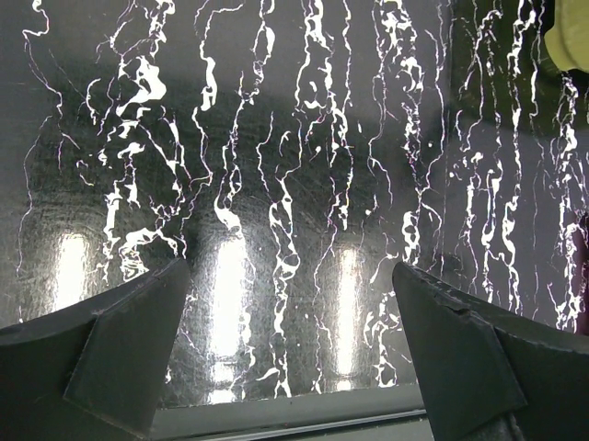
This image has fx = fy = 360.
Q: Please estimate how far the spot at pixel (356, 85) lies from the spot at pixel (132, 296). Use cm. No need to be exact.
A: approximately 37 centimetres
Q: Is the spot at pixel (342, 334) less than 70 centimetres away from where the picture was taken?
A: yep
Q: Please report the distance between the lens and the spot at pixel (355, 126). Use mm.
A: approximately 403 millimetres
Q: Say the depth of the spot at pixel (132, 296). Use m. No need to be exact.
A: approximately 0.10 metres
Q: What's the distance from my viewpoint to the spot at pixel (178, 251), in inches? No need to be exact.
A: approximately 13 inches
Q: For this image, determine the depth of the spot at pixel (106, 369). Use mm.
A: approximately 86 millimetres
